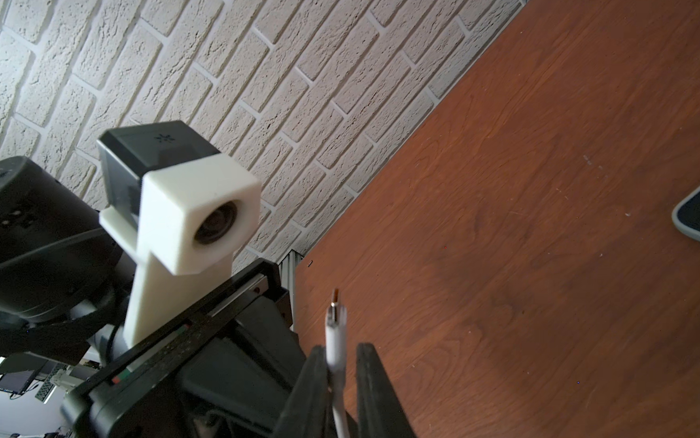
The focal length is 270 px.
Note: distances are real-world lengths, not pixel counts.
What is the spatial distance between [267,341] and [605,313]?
0.23m

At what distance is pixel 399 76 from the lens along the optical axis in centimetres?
52.7

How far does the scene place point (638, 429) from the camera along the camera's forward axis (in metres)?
0.16

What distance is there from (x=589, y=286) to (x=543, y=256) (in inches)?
1.52

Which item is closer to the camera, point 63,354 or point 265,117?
point 63,354

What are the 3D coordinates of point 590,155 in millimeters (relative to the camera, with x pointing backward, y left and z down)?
(-254, -228, -57)

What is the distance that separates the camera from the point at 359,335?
359 mm

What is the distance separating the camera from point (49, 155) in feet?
1.59

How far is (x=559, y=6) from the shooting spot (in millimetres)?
399

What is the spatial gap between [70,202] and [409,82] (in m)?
0.55

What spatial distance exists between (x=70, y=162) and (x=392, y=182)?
2.030 feet

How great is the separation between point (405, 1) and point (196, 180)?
1.775 feet

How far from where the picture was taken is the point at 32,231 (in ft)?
0.38

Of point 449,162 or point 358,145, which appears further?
point 358,145

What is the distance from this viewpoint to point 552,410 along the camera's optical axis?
18.9 centimetres

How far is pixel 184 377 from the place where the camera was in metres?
0.10

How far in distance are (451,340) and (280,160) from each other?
45.2cm

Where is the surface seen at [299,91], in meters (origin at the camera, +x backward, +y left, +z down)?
(-0.507, 0.098, -0.232)

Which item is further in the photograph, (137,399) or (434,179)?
(434,179)

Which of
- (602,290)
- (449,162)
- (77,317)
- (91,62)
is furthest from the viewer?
(91,62)

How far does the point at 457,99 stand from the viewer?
0.48 metres

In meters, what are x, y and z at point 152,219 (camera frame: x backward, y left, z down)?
(-0.086, 0.065, 0.000)

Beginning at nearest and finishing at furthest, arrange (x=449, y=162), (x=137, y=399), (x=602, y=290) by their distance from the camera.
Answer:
1. (x=137, y=399)
2. (x=602, y=290)
3. (x=449, y=162)
